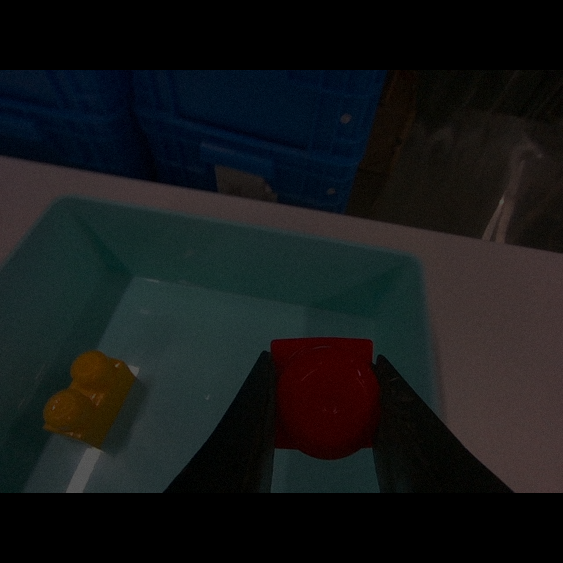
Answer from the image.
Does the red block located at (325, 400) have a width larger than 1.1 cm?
yes
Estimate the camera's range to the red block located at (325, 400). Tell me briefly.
The red block located at (325, 400) has a depth from the camera of 8 cm.
